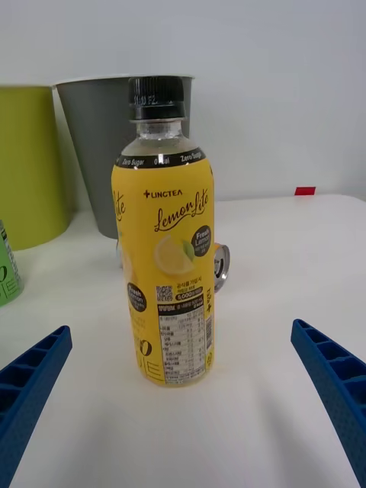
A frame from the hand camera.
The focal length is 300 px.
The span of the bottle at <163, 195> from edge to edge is 58 mm.
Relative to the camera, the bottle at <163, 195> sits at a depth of 158 mm.
